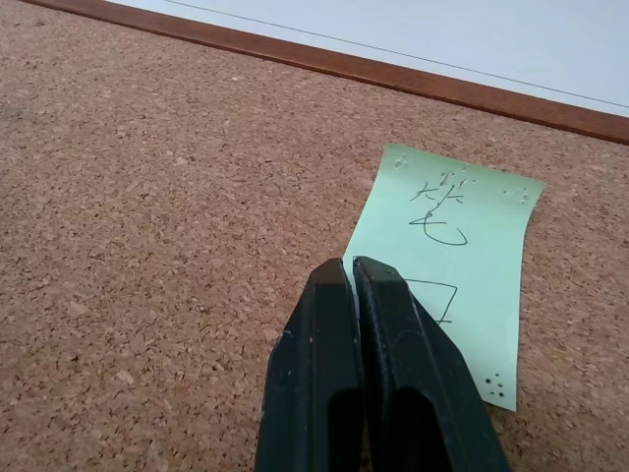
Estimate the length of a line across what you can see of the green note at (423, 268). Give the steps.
Actual size ≈ 5.0 cm
Edge pixels: (347, 249), (519, 293)
Size in the image = √((519 − 347)² + (293 − 249)²) = 178 px
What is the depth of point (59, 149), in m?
0.142
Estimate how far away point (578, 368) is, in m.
0.097
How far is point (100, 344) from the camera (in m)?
0.096
